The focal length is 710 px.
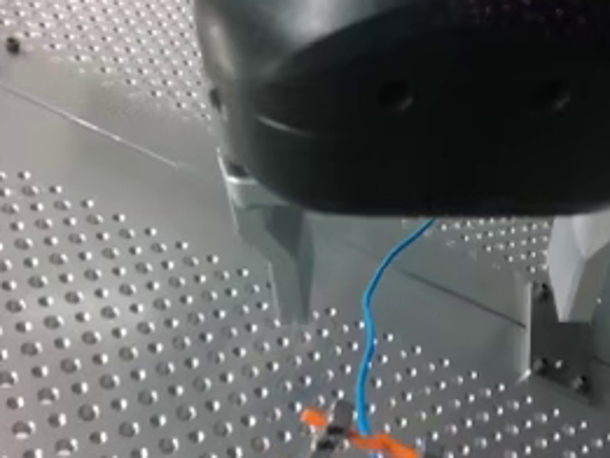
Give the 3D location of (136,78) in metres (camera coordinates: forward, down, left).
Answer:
(0.564, -0.113, 0.126)

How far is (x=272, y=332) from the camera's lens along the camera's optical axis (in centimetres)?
41.5

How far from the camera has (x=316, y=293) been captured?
451 millimetres

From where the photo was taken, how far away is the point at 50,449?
0.325 meters

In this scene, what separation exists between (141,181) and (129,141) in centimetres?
4.1

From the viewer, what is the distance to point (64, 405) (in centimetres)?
34.2

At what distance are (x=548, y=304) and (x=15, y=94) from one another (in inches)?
15.77

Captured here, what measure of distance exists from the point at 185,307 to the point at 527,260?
28.8cm

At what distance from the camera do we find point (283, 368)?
0.399 m

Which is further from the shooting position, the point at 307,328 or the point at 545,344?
the point at 545,344

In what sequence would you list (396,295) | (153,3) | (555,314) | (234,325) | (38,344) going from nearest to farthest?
(38,344), (234,325), (396,295), (555,314), (153,3)

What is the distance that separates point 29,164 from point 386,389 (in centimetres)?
25.5

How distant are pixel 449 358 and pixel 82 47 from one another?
36.1 centimetres

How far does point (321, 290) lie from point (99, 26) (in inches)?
11.87

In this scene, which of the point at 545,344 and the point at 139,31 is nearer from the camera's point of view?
the point at 545,344

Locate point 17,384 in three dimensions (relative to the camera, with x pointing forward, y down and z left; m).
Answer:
(0.343, 0.073, 0.132)

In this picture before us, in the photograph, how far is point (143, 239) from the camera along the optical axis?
0.439 m

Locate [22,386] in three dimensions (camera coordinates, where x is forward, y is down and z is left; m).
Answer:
(0.343, 0.074, 0.130)

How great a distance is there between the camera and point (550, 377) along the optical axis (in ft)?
1.495

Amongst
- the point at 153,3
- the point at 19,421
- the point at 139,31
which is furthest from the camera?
the point at 153,3

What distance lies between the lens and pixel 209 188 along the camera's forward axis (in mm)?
495

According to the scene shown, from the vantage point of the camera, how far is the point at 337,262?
48.1 centimetres

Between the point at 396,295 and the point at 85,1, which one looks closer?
the point at 396,295
